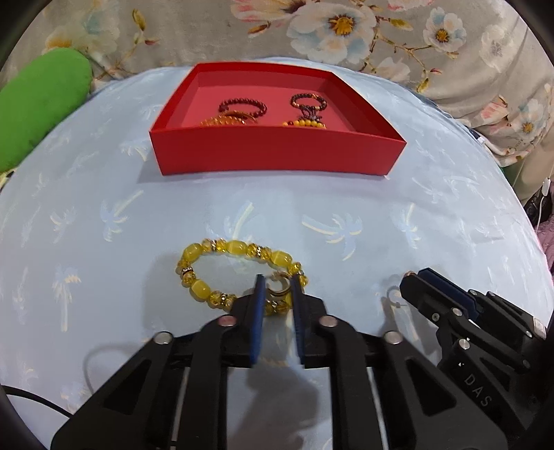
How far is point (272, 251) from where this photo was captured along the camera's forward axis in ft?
0.486

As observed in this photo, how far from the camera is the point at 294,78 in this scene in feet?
1.032

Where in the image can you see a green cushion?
(37, 103)

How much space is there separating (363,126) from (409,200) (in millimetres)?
122

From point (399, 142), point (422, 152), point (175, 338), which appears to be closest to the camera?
point (175, 338)

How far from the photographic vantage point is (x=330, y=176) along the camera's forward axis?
0.199 m

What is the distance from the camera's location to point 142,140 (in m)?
0.196

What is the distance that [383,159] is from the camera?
0.195 m

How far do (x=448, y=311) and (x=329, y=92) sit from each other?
14.83 inches

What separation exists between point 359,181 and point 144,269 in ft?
0.677

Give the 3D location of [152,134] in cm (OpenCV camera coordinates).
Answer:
(-9.8, -7.0, 13.4)

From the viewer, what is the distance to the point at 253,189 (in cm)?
17.6

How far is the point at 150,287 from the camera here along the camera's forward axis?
12.0 cm

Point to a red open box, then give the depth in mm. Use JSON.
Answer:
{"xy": [277, 148], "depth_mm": 170}

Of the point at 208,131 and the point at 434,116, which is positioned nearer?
the point at 208,131

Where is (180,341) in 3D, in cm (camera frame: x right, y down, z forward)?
(-3.7, 4.5, 6.7)

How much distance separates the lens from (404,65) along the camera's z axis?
402 millimetres

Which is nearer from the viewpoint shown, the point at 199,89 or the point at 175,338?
the point at 175,338

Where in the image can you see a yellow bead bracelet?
(221, 266)

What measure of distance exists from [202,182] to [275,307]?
0.389ft
